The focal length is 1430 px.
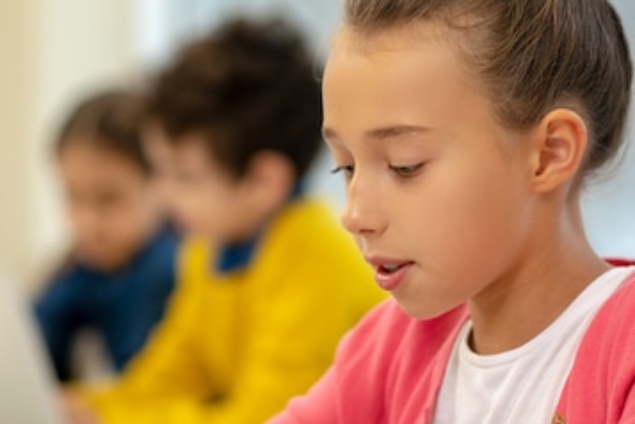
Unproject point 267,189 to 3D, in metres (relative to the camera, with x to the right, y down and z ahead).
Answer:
(-0.07, -0.03, 2.11)

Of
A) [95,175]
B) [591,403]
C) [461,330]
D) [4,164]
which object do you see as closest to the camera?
[591,403]

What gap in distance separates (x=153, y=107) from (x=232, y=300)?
31 centimetres

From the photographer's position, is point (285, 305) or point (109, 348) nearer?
point (285, 305)

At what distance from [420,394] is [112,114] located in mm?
1608

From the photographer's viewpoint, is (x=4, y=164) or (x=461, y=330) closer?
(x=461, y=330)

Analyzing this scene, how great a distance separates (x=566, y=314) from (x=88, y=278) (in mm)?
1827

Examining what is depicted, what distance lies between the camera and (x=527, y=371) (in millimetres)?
1045

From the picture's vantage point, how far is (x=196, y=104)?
2107 mm

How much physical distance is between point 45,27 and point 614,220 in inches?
67.1

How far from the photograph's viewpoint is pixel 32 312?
2761mm

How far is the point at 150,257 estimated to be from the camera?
2690 mm

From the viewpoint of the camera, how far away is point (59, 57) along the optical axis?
3863mm

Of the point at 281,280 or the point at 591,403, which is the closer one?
the point at 591,403

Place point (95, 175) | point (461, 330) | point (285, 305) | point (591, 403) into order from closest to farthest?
point (591, 403), point (461, 330), point (285, 305), point (95, 175)

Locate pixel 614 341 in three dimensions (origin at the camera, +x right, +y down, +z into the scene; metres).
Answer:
(0.20, 0.09, 0.96)

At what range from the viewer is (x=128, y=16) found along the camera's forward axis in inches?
154

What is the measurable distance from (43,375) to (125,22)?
7.14ft

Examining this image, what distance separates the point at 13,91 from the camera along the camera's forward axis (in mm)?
3879

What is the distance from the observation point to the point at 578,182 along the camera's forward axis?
1.08m

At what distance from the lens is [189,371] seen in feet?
7.51

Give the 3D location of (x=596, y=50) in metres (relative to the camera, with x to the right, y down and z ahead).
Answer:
(0.20, -0.12, 1.04)

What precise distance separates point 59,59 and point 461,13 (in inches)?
117
